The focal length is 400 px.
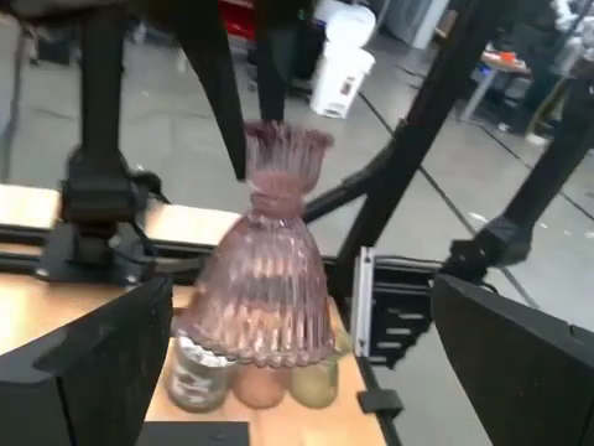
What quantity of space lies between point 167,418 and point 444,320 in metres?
0.436

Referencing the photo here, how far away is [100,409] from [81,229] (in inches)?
19.47

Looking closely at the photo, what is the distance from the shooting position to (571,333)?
7.3cm

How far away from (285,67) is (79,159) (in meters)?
0.357

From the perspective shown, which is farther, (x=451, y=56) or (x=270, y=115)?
(x=451, y=56)

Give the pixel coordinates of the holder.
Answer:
(261,268)

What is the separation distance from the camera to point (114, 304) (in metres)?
0.084

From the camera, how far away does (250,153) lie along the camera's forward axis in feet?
0.647

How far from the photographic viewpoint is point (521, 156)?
13.622 feet

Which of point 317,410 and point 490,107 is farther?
point 490,107

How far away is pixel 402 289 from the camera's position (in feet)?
2.312

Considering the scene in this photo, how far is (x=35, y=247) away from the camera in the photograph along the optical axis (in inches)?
22.51

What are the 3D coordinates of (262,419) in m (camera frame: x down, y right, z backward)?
(0.240, -0.042, -0.484)

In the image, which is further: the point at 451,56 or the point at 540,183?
the point at 540,183

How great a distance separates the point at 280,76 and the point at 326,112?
324.6 cm

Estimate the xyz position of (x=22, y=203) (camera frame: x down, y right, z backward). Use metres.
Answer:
(-0.033, -0.469, -0.652)

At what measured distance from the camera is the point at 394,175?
52.8cm

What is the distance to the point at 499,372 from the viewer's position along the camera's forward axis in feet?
0.271
